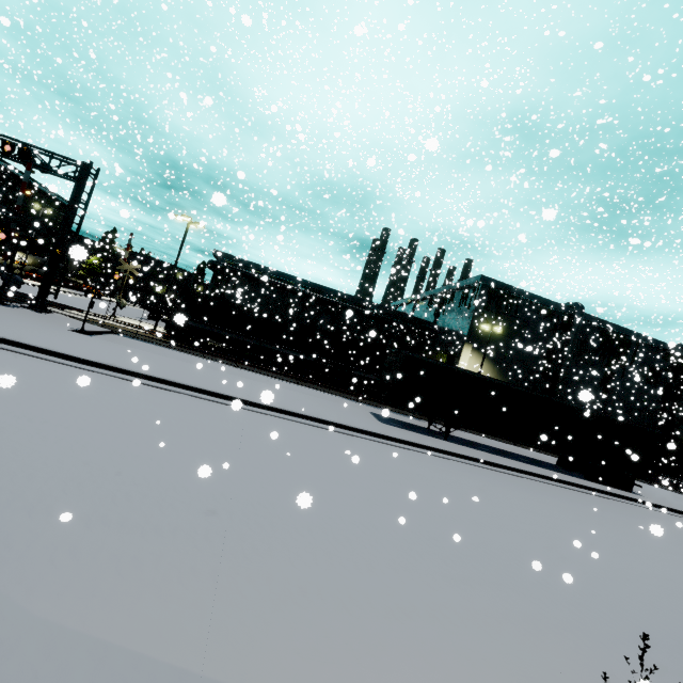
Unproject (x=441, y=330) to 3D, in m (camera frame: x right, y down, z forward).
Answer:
(13.46, -1.51, 46.06)

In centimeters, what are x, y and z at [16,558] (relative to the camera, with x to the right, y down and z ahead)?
(-321, 214, 337)

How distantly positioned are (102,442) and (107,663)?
4593 mm

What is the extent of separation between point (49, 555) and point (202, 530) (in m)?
1.64

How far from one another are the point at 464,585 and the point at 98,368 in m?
12.1

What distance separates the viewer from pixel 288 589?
13.3ft

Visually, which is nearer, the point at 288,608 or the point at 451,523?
the point at 288,608

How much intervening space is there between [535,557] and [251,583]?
620 cm

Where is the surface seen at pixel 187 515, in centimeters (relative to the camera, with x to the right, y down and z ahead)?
(-221, 250, 489)

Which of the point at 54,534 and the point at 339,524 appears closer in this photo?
the point at 54,534

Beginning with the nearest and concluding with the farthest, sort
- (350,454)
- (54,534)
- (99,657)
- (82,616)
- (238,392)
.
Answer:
(99,657) < (82,616) < (54,534) < (350,454) < (238,392)

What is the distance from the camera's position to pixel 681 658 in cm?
508

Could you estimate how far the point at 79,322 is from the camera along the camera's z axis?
1972 cm

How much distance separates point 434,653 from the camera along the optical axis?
12.3 ft

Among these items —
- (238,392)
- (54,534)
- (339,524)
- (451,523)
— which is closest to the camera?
(54,534)

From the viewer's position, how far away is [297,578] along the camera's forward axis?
169 inches

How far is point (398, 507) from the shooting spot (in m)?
7.55

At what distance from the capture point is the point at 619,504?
51.8 ft

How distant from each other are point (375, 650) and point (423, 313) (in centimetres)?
5275

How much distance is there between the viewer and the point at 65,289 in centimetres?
5072

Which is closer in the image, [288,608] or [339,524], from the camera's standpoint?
[288,608]

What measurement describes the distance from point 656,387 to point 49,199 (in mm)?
93704

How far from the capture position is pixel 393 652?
3605mm
